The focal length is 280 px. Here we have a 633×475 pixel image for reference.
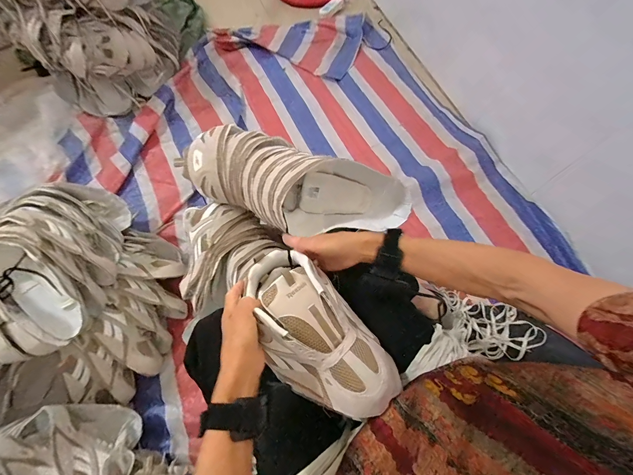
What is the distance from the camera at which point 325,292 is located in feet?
1.254

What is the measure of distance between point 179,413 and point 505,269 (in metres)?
0.751

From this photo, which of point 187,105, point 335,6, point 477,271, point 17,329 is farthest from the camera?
point 335,6

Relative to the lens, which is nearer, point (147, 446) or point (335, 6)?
point (147, 446)

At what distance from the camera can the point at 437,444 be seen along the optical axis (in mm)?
257

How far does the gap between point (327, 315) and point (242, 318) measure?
0.111m

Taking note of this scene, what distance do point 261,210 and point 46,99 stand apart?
3.782 ft

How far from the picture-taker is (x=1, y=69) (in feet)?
3.906

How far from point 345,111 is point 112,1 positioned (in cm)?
76.5

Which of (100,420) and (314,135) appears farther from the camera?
(314,135)

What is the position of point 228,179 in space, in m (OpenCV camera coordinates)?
(-0.164, -0.108, 0.511)

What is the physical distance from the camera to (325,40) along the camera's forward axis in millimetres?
1093

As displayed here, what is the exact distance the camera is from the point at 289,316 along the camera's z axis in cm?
35.3

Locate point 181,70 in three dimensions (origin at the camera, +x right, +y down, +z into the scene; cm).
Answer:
(-52.6, -65.1, 107.5)

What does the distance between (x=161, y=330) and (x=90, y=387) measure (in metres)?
0.173

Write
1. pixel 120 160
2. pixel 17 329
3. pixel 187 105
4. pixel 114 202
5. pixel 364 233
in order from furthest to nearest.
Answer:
pixel 187 105
pixel 120 160
pixel 114 202
pixel 17 329
pixel 364 233

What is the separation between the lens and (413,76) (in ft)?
3.405

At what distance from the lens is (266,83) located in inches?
41.97

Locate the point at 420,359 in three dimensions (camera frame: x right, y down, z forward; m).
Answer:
(0.153, 0.179, 0.405)

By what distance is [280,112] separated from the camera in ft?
3.322

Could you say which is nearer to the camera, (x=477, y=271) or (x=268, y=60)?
(x=477, y=271)

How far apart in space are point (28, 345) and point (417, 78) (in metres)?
1.309

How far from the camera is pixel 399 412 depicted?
34.7cm
